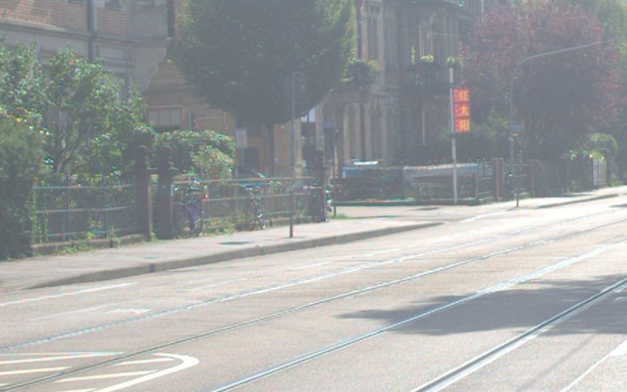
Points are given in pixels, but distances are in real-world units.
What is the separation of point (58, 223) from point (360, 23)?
3315cm

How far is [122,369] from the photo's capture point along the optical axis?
63.6ft

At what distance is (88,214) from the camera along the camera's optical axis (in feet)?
154

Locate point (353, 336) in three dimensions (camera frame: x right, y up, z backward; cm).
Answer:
(34, -117, -2215)

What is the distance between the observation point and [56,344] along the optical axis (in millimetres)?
22272

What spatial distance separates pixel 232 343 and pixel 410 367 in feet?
11.1

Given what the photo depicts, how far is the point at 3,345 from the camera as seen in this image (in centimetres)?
2248

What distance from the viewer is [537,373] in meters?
17.6

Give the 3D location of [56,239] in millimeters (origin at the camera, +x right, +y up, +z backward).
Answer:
(-4314, -724, -44550)

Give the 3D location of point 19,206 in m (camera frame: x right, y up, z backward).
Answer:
(-4.73, -0.16, -42.71)

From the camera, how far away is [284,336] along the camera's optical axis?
74.2 ft

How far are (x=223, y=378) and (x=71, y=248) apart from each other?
26.8 meters

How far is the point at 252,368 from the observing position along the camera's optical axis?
19085 mm

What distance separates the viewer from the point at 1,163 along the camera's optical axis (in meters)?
41.8

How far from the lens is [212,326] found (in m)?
24.0
